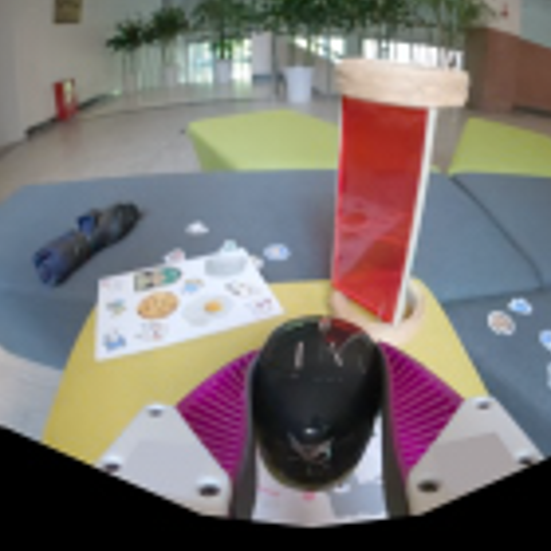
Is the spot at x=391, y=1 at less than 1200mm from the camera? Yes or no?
no
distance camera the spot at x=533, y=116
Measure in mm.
Close to 3531mm.
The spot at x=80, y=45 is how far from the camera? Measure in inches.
About 153.3in.
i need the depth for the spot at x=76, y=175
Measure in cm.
I'd say 213.3cm.
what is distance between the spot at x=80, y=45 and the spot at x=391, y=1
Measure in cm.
Somewhere around 469.8cm.
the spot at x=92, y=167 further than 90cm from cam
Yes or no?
yes
